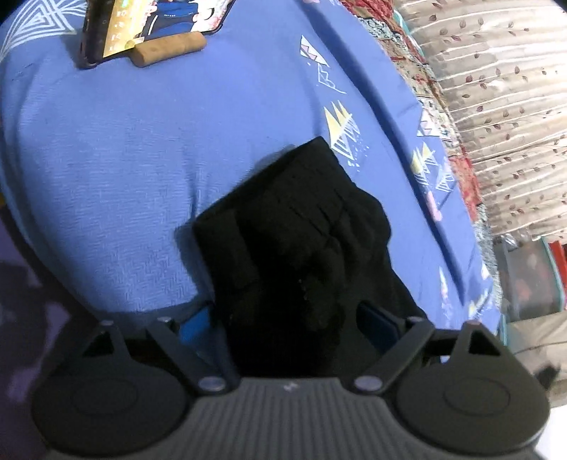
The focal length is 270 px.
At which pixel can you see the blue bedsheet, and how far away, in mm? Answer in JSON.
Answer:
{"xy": [106, 170], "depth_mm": 113}

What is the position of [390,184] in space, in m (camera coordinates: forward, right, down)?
(0.437, 0.172, -0.108)

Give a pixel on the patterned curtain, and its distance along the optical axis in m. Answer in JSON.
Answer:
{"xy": [496, 105], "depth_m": 0.872}

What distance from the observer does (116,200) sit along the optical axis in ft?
0.377

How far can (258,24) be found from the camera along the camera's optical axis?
262 mm

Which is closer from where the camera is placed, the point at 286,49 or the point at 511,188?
the point at 286,49

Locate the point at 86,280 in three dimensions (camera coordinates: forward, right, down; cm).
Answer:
(9.8, -9.8, 1.6)

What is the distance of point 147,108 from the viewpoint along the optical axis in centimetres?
14.0

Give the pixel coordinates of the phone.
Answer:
(149,25)

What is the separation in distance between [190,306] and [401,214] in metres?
0.404

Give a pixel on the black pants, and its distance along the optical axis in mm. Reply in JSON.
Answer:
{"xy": [293, 241], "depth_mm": 162}

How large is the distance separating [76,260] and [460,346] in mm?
162

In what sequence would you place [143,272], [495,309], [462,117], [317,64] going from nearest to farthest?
1. [143,272]
2. [317,64]
3. [495,309]
4. [462,117]

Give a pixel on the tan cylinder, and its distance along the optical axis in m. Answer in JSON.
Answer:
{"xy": [170, 48], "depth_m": 0.155}

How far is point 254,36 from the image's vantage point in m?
0.248

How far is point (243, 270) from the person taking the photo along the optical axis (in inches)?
5.70

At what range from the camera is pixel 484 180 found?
1146 millimetres

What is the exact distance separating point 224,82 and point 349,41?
42.1 centimetres

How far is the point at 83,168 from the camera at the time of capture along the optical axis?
104 millimetres

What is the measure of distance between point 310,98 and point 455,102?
1.181 m

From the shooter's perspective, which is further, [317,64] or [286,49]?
[317,64]

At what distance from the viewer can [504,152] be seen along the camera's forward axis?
3.251 feet
